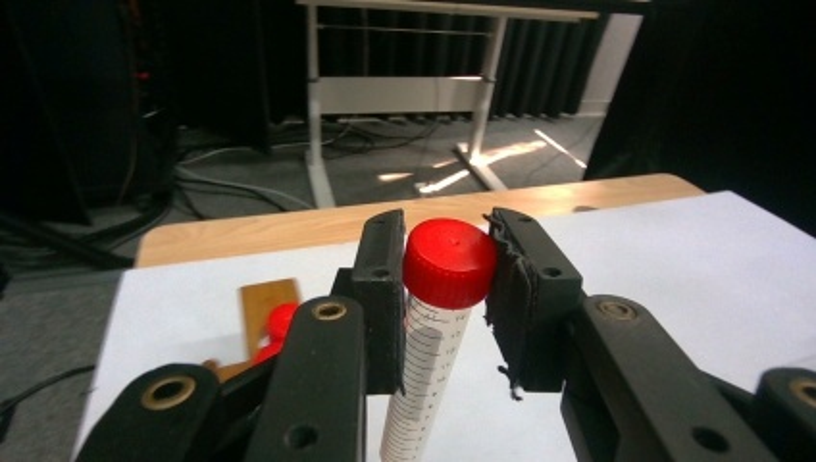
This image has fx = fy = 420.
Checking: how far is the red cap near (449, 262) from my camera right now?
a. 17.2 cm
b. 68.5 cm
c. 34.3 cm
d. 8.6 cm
d
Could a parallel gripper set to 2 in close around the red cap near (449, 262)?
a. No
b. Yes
b
